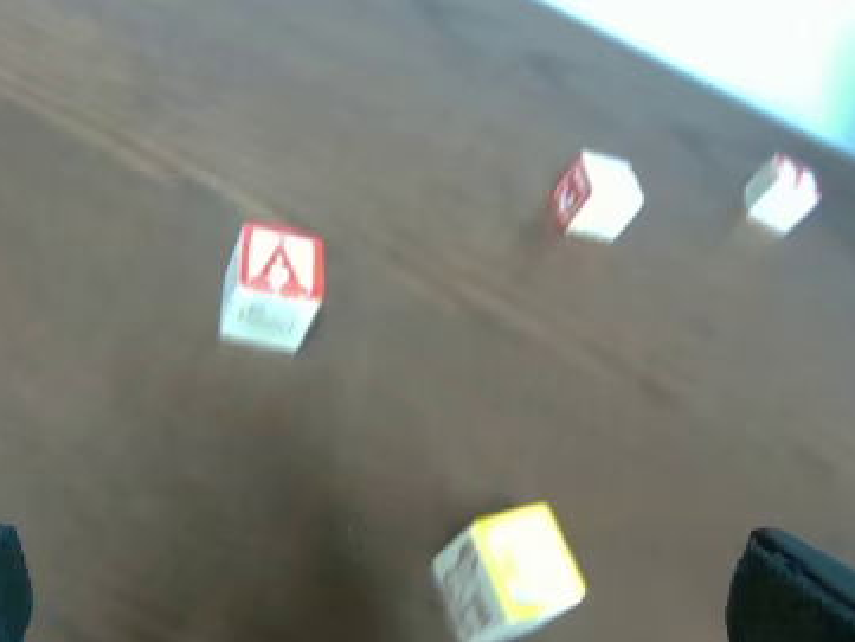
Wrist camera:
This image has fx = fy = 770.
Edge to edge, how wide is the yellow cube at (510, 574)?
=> ~4.4 centimeters
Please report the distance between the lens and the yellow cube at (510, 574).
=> ~22.5 centimeters
